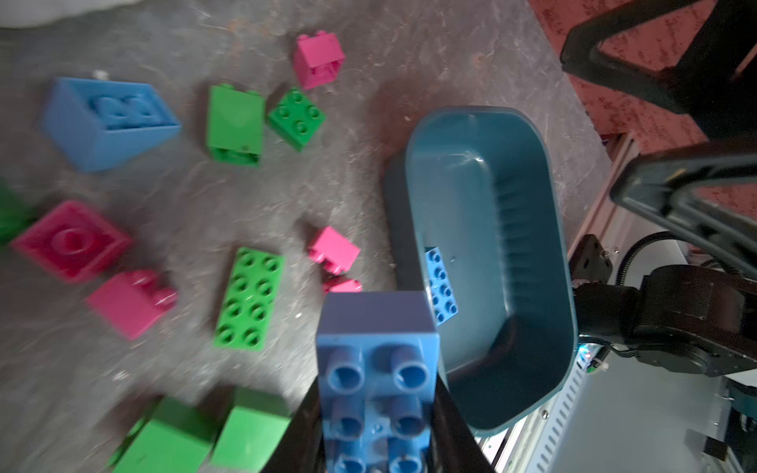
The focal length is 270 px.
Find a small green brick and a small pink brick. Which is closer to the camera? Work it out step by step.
Small green brick: pixel (258, 267), depth ≈ 18.9 cm
Small pink brick: pixel (130, 301), depth ≈ 15.1 cm
Depths: 15.1 < 18.9
Closer to the camera: small pink brick
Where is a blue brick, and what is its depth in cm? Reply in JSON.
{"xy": [106, 120], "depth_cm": 15.4}
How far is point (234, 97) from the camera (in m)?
0.18
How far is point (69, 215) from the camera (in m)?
0.15
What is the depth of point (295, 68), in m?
0.22
